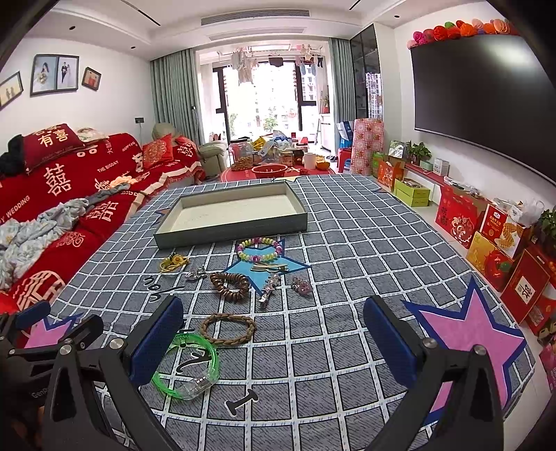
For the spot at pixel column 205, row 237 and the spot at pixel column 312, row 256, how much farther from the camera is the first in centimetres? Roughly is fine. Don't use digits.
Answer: Five centimetres
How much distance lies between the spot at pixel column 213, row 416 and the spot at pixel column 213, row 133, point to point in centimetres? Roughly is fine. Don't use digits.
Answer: Four hundred eighty-seven centimetres
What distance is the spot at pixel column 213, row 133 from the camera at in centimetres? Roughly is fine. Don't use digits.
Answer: Four hundred seventeen centimetres
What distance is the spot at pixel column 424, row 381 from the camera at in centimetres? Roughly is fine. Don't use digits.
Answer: Four centimetres
